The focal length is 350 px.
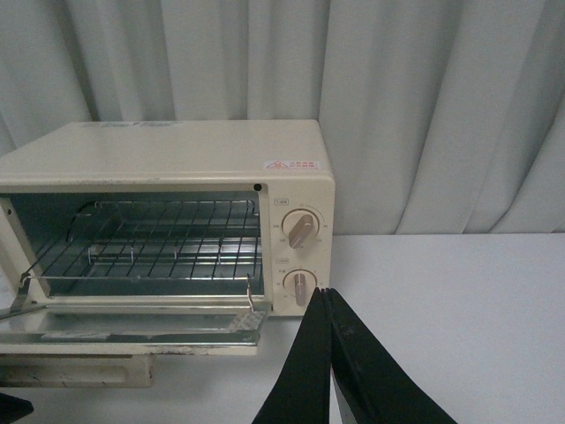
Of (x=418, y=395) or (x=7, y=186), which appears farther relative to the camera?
(x=7, y=186)

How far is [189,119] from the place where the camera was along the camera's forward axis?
492mm

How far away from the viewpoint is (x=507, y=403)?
0.351 metres

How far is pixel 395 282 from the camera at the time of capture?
1.668 ft

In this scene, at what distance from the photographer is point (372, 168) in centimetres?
53.3

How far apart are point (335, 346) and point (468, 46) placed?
454mm

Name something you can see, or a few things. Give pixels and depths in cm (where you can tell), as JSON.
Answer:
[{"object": "oven", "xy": [168, 160]}, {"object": "knobs", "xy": [300, 284], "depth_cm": 37.2}]

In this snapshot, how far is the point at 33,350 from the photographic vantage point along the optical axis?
256 mm

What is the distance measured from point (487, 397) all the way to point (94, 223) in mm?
533

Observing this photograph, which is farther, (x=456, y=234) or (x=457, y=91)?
(x=456, y=234)

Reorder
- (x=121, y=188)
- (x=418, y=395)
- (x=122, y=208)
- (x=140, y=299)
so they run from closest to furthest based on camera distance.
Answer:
(x=418, y=395) < (x=121, y=188) < (x=140, y=299) < (x=122, y=208)

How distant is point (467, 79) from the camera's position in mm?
433

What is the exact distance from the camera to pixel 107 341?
257mm

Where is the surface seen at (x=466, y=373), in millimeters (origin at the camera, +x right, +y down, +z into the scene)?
(200, 171, 380)

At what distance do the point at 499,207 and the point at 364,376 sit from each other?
604mm

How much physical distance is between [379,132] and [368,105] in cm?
4.4

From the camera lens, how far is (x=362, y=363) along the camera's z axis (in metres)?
0.069

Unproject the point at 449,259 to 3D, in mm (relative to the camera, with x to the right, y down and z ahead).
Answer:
(262, 68, 551)
